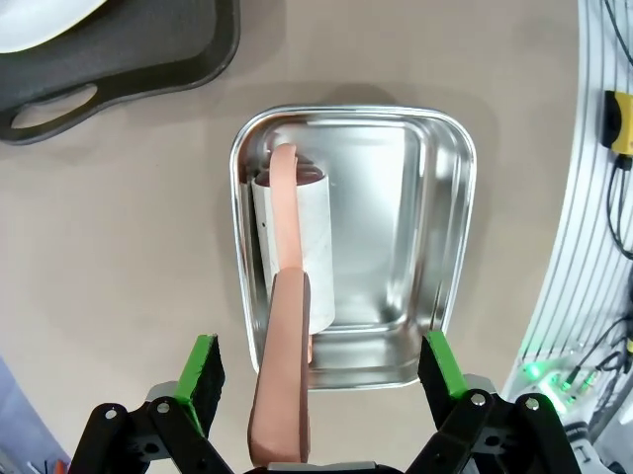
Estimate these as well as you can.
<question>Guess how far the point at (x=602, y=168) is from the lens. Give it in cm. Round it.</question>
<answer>about 38 centimetres</answer>
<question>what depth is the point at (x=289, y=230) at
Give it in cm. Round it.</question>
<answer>about 18 centimetres</answer>
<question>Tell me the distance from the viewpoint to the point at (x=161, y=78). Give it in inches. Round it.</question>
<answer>about 7 inches</answer>
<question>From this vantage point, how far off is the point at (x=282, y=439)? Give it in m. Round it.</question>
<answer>about 0.10 metres</answer>
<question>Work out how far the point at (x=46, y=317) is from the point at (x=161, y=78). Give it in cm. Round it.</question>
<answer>about 26 centimetres</answer>
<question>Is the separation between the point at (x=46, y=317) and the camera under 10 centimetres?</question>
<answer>no</answer>
